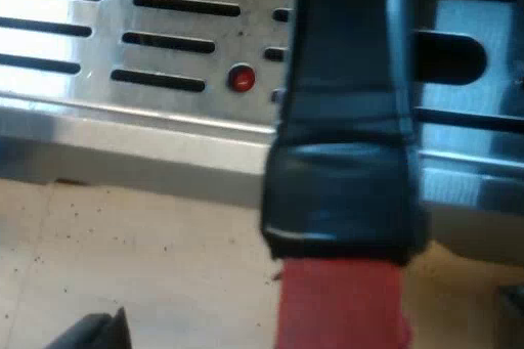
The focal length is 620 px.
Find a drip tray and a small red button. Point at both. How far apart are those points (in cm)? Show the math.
Drip tray: pixel (144, 42), depth ≈ 23.5 cm
Small red button: pixel (241, 79), depth ≈ 22.6 cm
Difference across the image ≈ 4.0 cm
Depth difference = 23.5 − 22.6 = 0.9 cm
Total distance = √(difference across the image² + depth difference²) = √(4.0² + 0.9²) = 4.1 cm
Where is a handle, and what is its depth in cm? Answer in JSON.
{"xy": [347, 103], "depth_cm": 10.5}
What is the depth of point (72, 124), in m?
0.231
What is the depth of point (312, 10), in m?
0.111
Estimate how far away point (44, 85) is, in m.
0.235
